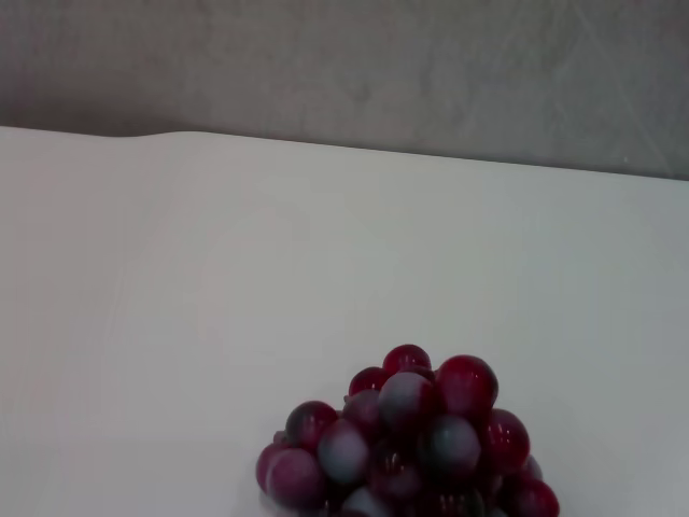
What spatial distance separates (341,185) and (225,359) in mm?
168

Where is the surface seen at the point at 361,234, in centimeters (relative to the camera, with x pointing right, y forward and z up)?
(0.6, 40.7, 1.6)

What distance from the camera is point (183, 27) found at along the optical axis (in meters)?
0.445

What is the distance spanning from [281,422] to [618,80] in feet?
1.047

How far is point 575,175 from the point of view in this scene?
483 millimetres

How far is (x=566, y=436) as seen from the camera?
0.303m

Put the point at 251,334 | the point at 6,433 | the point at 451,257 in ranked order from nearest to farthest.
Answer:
the point at 6,433 < the point at 251,334 < the point at 451,257

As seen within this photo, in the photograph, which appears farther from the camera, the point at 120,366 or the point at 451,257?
the point at 451,257

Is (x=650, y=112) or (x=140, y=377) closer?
(x=140, y=377)

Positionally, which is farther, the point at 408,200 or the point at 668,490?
the point at 408,200

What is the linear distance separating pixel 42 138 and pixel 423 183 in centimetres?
26.6

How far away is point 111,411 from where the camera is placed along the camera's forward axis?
11.56 inches

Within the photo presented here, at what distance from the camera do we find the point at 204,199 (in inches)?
16.57

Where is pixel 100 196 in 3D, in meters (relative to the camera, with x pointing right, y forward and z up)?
(-0.158, 0.413, 0.040)

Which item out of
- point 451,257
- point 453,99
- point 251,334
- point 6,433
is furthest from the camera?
point 453,99

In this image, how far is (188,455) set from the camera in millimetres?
279

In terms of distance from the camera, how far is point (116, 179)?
0.429 m

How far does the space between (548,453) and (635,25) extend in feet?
0.918

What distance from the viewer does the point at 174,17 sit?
1.448ft

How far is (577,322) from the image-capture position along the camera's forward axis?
36.2cm

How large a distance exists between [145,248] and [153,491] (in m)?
0.158

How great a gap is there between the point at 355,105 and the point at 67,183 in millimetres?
202

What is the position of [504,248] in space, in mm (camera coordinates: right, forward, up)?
(95, 408, 7)
